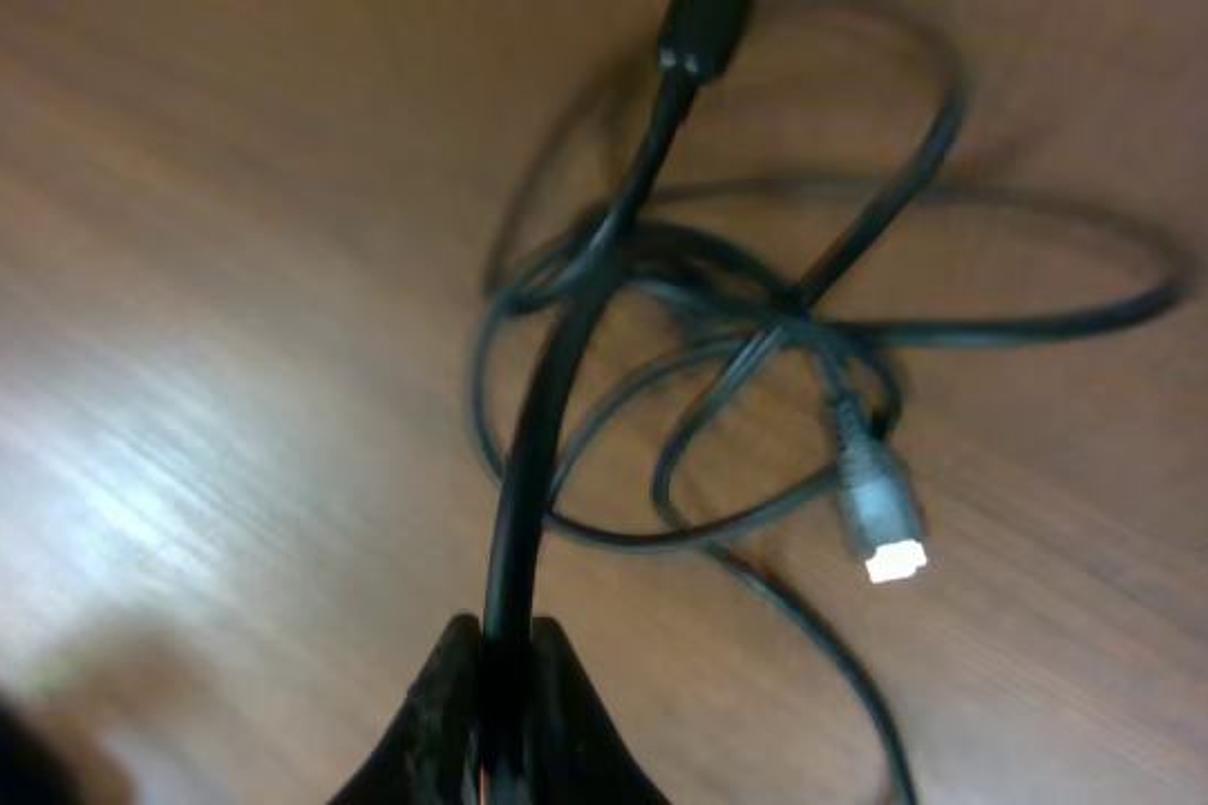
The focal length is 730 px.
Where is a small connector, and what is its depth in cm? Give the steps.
Location: (880, 517)
Opposite edges: (843, 397), (900, 578)
Size in the image = √((900 − 843)² + (578 − 397)²) = 190 px
True size ≈ 6.0 cm
Distance = focal length × true size / size in the image = 730 × 6.0 / 190 = 23.1 cm
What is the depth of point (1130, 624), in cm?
20.7
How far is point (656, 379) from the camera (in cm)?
25.6
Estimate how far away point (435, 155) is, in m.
0.288
